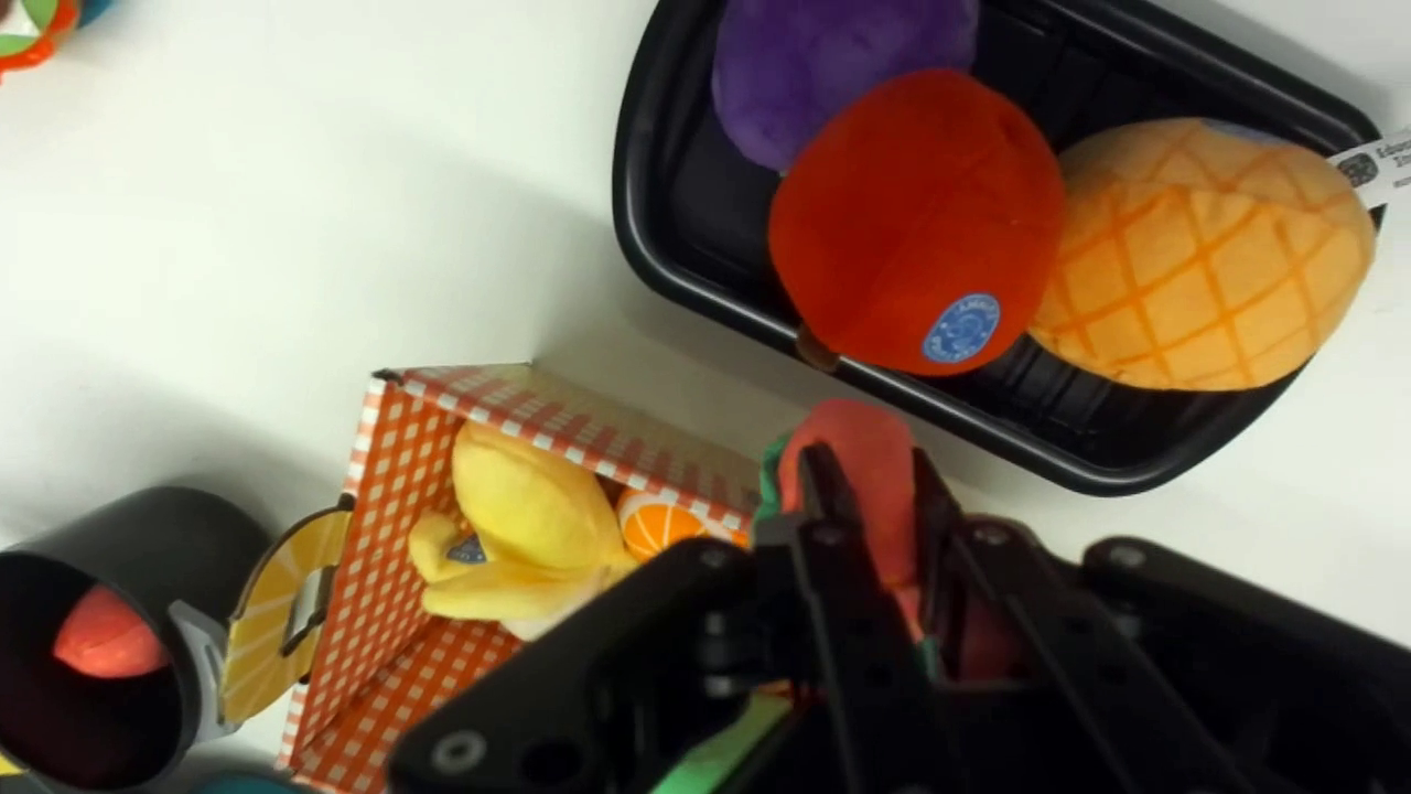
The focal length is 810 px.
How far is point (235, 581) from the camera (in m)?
0.351
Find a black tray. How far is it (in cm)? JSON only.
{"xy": [1105, 64], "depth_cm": 27.5}
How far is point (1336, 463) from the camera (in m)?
0.325
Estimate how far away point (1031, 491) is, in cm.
34.3
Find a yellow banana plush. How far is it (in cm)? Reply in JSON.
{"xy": [531, 500], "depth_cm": 28.5}
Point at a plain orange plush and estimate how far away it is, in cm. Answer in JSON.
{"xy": [918, 202], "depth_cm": 19.3}
